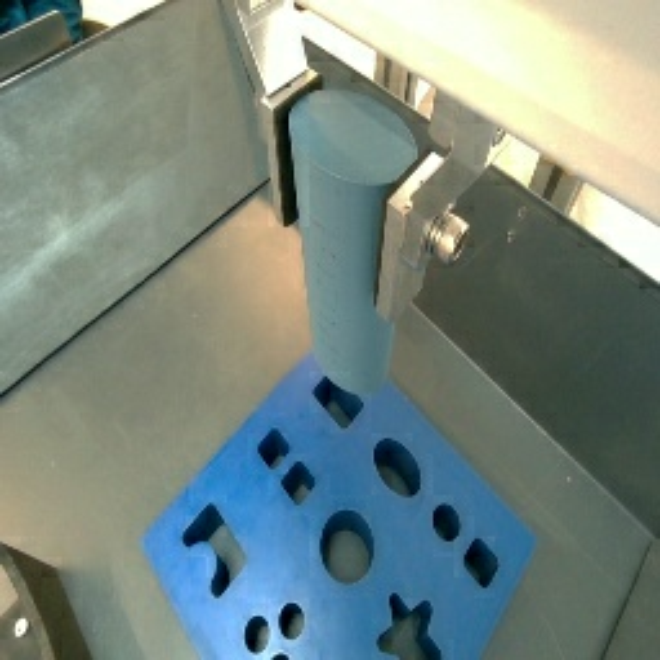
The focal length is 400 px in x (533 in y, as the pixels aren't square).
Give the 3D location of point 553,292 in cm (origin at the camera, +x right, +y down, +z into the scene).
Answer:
(19.9, -2.4, 34.6)

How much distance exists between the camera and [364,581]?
31.3 centimetres

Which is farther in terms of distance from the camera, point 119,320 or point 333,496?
point 119,320

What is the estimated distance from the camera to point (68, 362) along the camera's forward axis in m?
0.465

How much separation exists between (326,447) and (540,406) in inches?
8.85

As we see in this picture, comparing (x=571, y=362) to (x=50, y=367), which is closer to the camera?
(x=571, y=362)

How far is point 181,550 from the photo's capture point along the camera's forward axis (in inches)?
12.81

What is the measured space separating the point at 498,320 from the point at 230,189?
14.79 inches

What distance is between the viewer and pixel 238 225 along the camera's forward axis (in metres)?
0.555

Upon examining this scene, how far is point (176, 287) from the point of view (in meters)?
0.510

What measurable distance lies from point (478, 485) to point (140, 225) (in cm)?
44.8

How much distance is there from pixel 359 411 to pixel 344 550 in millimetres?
98

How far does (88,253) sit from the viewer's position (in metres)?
0.480

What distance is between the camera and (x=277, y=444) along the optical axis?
1.264 ft

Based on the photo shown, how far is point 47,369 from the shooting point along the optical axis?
46.1 centimetres

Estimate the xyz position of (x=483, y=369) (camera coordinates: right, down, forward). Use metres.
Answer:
(0.178, 0.034, 0.445)

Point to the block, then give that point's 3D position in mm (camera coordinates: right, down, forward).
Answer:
[279, 529], at (-35, 124, 331)

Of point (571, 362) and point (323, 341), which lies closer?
point (323, 341)

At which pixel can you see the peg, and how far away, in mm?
(349, 246), 130 mm
